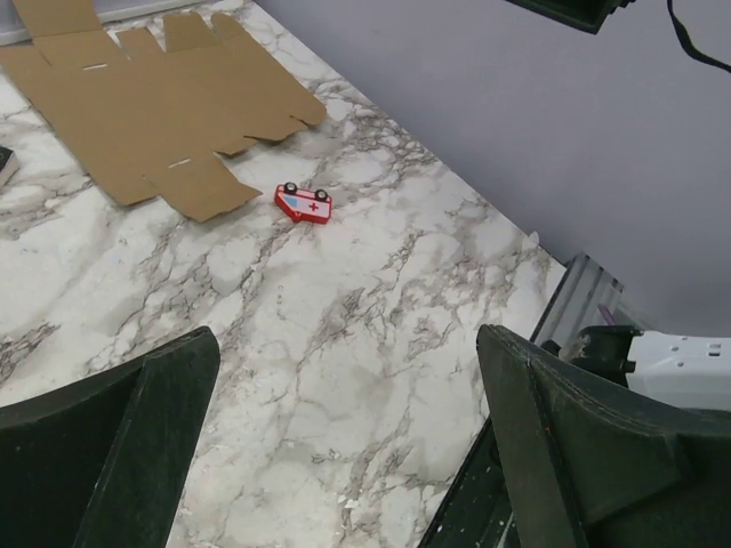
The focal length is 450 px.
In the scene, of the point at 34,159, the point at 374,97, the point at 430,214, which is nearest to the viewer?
the point at 34,159

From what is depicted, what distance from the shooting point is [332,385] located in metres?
0.463

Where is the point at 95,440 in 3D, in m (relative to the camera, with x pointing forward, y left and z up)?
(0.082, 0.051, -0.030)

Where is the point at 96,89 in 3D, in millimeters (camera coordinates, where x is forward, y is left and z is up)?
(536, 331, 231)

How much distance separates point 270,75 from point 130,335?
0.438 metres

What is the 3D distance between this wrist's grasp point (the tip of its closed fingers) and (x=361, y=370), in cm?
34.4

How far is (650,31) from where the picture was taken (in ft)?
1.714

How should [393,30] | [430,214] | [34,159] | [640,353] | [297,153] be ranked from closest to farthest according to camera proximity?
[640,353], [34,159], [297,153], [430,214], [393,30]

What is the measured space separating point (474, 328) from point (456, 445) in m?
0.155

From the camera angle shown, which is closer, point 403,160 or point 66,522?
point 66,522

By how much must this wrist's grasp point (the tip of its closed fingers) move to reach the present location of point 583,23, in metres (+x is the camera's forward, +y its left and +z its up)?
(0.055, -0.106, 0.137)

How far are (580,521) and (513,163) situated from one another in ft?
2.275

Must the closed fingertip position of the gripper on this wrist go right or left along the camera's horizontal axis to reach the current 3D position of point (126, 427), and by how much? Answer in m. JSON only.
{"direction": "left", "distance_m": 0.043}

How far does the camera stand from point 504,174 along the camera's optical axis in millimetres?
726

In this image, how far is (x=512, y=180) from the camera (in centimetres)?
72.5

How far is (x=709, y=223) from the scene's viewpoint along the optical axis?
59.8cm

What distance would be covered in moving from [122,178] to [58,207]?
70mm

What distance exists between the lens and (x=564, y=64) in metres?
0.591

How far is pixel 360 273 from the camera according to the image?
0.548 metres

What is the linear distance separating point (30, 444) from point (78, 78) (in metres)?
0.619

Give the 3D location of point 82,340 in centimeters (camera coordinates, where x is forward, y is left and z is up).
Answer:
(39.5, 25.5, -5.4)

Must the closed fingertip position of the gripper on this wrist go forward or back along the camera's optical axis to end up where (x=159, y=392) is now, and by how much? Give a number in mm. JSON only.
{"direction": "back", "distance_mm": 43}

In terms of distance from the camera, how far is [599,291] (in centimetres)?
70.2

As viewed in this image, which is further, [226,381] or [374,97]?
[374,97]

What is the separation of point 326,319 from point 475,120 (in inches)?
16.46

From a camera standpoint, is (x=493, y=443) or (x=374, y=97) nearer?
(x=493, y=443)

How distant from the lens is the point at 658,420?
0.071 metres
